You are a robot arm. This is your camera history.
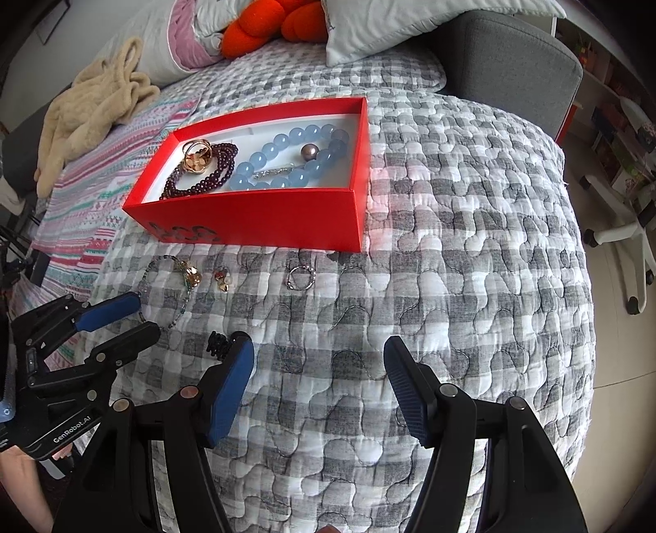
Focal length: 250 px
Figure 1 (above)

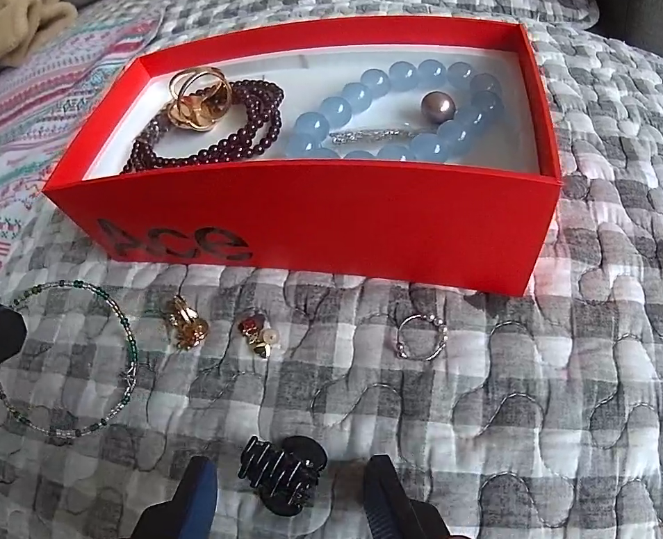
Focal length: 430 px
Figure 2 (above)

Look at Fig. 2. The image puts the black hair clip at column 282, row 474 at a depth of 109mm.
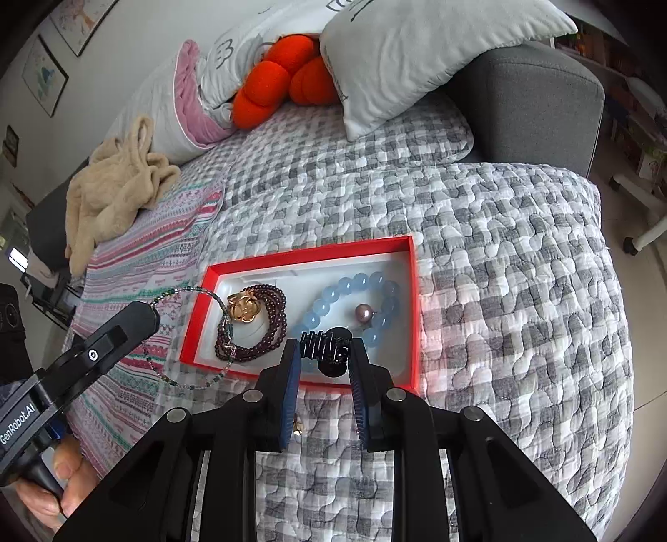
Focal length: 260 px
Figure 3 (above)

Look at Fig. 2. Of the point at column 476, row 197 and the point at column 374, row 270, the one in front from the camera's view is the point at column 476, row 197.
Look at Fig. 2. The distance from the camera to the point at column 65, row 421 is 145mm.
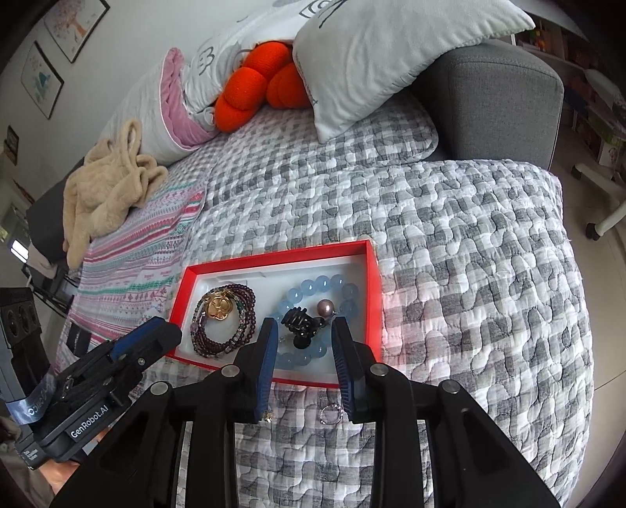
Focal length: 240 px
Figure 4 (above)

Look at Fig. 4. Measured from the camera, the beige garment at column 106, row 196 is 706mm away.
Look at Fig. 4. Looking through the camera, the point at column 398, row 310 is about 177mm away.
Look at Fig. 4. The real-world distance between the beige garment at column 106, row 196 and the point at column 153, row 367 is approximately 871mm.
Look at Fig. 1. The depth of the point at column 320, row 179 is 135mm.
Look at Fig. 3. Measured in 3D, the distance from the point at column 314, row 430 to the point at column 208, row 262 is 258mm.
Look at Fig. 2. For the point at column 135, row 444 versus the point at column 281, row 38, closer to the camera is the point at column 135, row 444.
